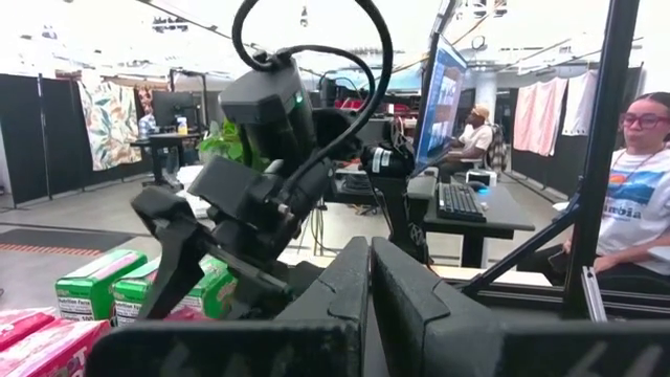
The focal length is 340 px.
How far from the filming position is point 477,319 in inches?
2.26

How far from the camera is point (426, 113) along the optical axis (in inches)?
41.51

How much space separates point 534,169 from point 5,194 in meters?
7.281

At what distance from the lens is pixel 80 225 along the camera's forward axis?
3.537 m

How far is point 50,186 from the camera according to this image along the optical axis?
14.477 feet

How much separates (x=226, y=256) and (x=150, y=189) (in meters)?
0.088

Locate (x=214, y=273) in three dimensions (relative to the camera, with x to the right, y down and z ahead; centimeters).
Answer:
(-11.8, 7.8, 32.2)

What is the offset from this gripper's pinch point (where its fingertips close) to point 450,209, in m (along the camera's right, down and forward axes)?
(0.381, 0.044, 1.068)

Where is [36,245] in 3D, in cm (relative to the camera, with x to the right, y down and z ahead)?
(-277.2, 49.3, 307.9)

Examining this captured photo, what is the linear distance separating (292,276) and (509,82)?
5673 millimetres

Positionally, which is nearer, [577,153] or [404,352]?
[404,352]

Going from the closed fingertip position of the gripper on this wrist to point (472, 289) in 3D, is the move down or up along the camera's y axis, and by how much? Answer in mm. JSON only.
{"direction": "down", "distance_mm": 204}

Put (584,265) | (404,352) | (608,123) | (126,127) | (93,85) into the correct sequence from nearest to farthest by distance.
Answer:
(404,352), (608,123), (584,265), (93,85), (126,127)

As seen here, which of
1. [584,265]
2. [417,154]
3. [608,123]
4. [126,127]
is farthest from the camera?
[126,127]

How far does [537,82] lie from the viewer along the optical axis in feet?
16.207

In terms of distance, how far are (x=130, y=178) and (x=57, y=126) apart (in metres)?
1.304

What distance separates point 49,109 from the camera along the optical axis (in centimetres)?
434.3

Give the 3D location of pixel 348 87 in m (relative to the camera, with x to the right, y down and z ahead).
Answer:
(0.038, -0.394, 1.281)

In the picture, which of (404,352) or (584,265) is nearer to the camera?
(404,352)

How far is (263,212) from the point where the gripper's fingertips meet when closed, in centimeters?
13.3

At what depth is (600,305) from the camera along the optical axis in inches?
26.12

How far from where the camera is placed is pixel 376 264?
3.50 inches

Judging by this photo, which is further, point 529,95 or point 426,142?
point 529,95

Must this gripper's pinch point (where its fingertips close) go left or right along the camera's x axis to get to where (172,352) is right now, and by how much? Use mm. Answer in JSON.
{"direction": "left", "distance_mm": 28}

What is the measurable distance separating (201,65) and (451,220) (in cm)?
487.3

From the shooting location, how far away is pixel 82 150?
15.621 ft

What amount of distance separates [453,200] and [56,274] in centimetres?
296.2
